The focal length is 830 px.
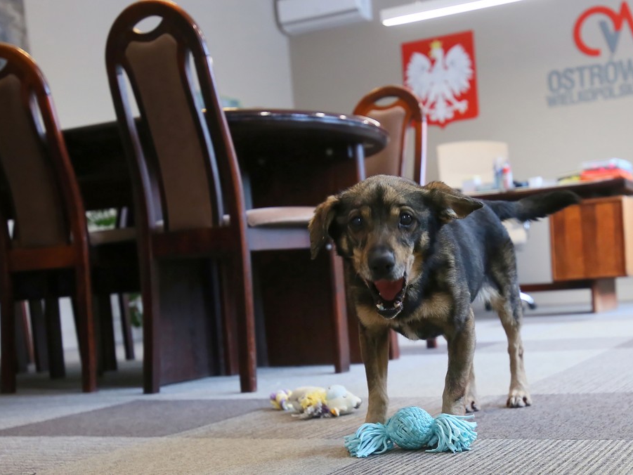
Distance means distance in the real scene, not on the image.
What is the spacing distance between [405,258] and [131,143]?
147 centimetres

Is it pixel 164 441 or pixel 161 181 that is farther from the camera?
pixel 161 181

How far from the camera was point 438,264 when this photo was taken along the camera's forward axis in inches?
60.7

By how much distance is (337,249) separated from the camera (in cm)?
157

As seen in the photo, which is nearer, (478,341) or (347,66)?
(478,341)

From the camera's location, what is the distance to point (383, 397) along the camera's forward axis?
1625 mm

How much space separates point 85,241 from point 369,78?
19.2 ft

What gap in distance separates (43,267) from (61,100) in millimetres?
3261

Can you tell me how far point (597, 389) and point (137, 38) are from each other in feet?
5.50

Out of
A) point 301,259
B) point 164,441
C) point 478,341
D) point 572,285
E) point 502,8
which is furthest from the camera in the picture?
point 502,8

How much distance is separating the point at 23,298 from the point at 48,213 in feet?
1.56

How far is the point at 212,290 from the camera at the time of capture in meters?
3.11

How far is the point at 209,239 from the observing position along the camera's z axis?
8.48 ft

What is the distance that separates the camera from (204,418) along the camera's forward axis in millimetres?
2014

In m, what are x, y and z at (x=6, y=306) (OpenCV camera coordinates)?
(-1.08, 0.24, 2.90)

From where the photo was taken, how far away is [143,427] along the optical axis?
1950 mm

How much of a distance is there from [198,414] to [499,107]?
20.2ft

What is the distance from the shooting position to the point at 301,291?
3236mm

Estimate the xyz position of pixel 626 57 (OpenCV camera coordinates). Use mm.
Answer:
(2668, -1552, 7147)

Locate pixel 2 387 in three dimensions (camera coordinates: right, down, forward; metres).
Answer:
(-1.13, 0.54, 2.99)

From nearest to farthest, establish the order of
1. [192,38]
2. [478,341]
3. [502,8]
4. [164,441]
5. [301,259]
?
[164,441] < [192,38] < [301,259] < [478,341] < [502,8]

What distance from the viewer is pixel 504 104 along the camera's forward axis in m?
7.66

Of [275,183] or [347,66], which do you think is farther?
[347,66]
